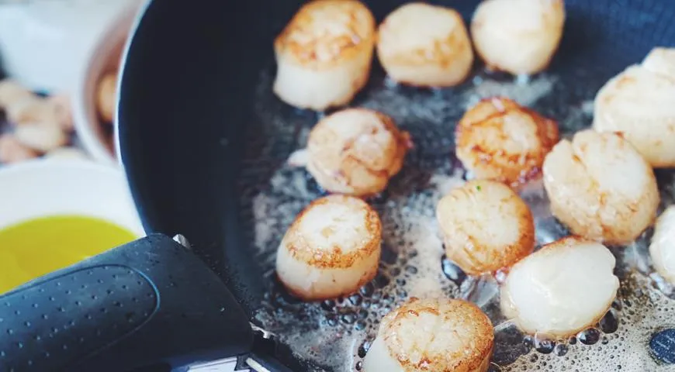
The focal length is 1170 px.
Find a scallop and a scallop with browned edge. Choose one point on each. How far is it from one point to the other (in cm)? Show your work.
Scallop: pixel (561, 287), depth ≈ 36.8 cm
Scallop with browned edge: pixel (600, 187), depth ≈ 39.0 cm
Offset in the image plane ≈ 3.6 cm
Depth offset = 39.0 − 36.8 = 2.2 cm
Distance = √(offset in the image plane² + depth offset²) = √(3.6² + 2.2²) = 4.2 cm
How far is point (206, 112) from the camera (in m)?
0.451
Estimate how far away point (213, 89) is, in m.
0.457
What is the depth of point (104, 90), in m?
0.510
